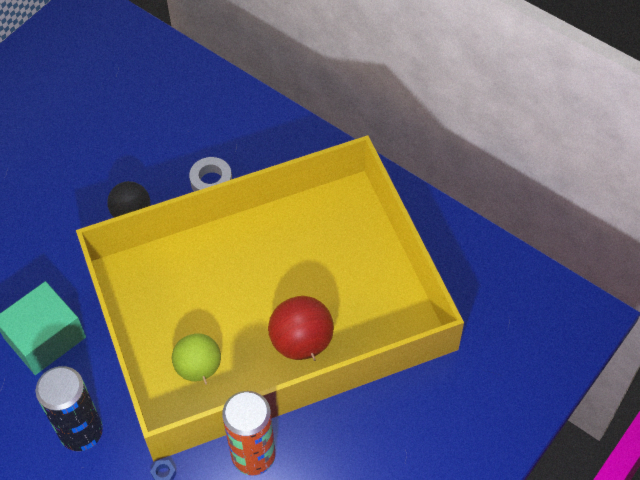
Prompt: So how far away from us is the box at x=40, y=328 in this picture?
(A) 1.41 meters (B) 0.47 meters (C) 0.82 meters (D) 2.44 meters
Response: A

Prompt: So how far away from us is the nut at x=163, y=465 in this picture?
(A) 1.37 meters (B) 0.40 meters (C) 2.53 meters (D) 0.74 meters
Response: A

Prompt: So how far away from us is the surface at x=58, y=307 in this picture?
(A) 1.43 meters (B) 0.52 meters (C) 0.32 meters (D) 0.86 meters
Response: A

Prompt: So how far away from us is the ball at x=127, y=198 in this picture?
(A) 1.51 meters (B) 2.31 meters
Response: A

